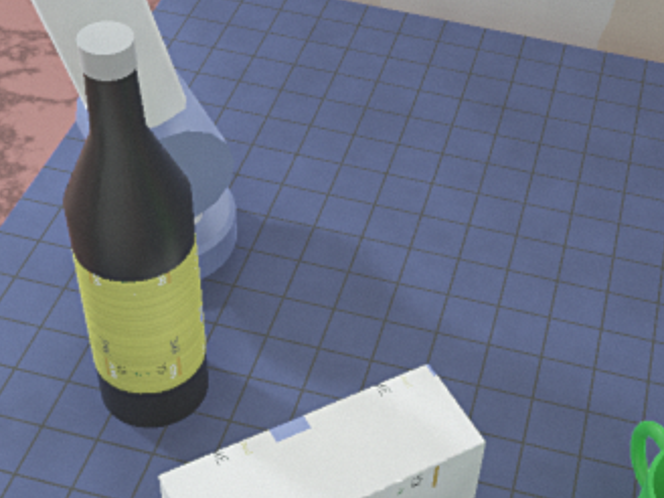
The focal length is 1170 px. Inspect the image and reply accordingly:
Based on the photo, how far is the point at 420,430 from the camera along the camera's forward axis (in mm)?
742

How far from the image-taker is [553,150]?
40.76 inches

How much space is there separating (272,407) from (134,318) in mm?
144

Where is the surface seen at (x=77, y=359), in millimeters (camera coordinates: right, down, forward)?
(-184, 80, 862)

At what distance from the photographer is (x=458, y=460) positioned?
0.735m

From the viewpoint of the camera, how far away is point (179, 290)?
737mm

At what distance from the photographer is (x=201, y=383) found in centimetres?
82.3

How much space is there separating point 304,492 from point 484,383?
0.199m

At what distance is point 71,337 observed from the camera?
876 millimetres

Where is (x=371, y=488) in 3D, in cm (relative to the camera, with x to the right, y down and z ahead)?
(2.4, 14.6, 71.1)

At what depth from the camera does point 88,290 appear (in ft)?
2.410

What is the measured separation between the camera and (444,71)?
1111mm

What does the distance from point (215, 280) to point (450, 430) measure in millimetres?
259
